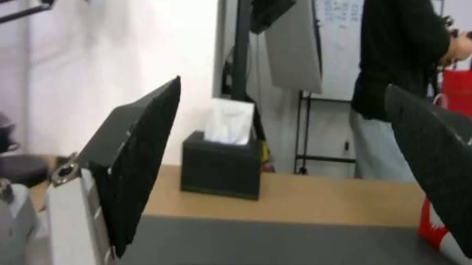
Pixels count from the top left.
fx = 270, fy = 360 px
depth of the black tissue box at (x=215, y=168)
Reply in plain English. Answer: The estimated depth of the black tissue box at (x=215, y=168) from the camera is 653 millimeters.
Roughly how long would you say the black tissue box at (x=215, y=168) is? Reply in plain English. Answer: Tip to tip, the black tissue box at (x=215, y=168) measures about 195 millimeters.
